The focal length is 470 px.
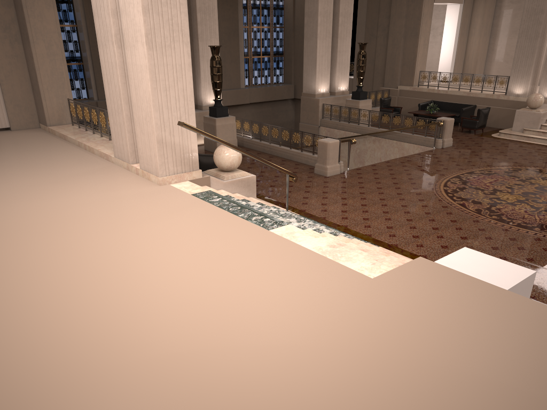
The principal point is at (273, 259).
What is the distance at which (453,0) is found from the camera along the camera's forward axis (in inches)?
792

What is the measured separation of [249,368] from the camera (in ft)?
10.7

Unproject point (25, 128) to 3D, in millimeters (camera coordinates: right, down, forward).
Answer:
(-6072, -3198, 11516)

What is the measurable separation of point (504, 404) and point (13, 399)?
122 inches

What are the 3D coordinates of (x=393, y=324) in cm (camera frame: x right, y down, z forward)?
(96, 52, 375)

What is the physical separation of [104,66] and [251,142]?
6.56 m

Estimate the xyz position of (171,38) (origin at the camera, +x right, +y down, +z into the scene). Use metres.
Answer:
(-1.42, -3.08, 6.57)

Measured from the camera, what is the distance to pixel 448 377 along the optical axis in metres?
3.17

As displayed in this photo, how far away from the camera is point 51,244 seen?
5209 millimetres

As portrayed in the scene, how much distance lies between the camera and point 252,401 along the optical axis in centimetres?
297

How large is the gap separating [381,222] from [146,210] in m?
4.24

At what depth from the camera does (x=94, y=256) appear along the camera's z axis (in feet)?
16.1

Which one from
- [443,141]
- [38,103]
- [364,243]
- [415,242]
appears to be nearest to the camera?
[364,243]

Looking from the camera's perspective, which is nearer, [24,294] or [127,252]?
[24,294]

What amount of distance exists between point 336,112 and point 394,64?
423 cm

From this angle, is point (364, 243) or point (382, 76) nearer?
point (364, 243)

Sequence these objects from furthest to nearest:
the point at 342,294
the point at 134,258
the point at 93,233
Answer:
the point at 93,233 > the point at 134,258 > the point at 342,294

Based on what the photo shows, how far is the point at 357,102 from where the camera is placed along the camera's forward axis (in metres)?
16.5

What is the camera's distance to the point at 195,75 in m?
14.2

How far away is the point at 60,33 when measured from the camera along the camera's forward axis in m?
10.7

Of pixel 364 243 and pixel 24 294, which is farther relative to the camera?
pixel 364 243

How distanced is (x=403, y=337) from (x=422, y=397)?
0.67 meters

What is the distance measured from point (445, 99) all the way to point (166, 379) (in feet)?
59.4
